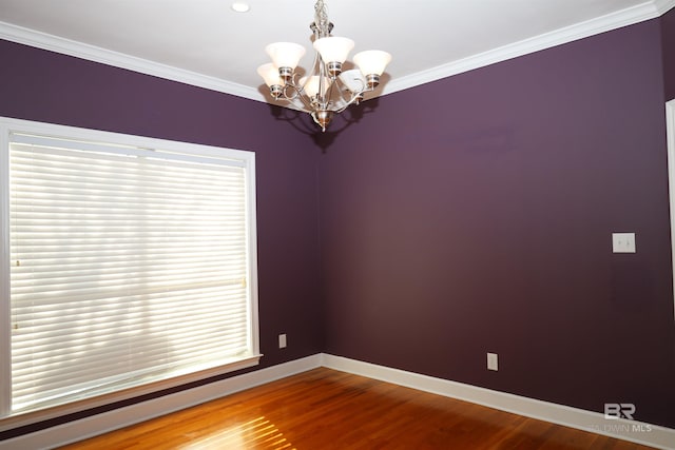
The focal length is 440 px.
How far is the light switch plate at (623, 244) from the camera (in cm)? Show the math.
Edges: (611, 243), (635, 243)
Physical size ≈ 15.3 cm
Size in pixels = 635 - 611 = 24 px
Distance from the camera = focal length * physical size / size in pixels = 440 * 15.3 / 24 = 280.5 cm
